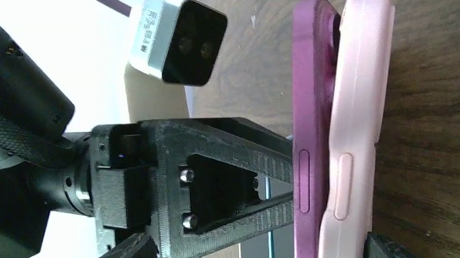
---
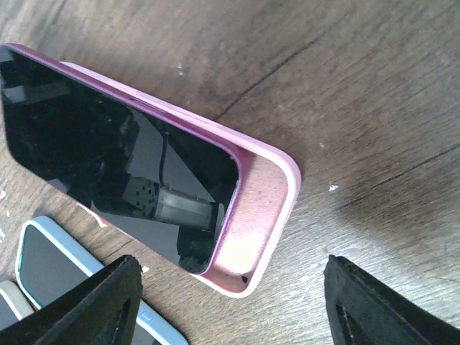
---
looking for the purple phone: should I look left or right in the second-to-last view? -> right
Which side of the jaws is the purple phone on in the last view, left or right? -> left
